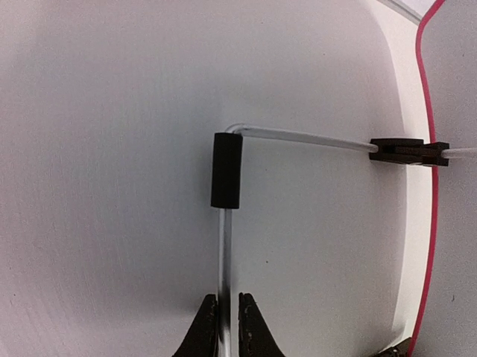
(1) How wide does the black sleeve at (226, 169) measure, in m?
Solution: The black sleeve at (226, 169) has a width of 0.010m.
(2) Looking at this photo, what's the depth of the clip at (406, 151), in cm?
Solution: From where the picture was taken, the clip at (406, 151) is about 11.7cm away.
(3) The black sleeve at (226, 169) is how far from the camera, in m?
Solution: From the viewpoint of this photo, the black sleeve at (226, 169) is 0.092m away.
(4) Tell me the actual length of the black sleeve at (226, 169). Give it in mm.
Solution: Measured end to end, the black sleeve at (226, 169) is approximately 27mm.
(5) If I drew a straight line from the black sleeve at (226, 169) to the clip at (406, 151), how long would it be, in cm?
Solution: The direct distance between the black sleeve at (226, 169) and the clip at (406, 151) works out to 10.2cm.
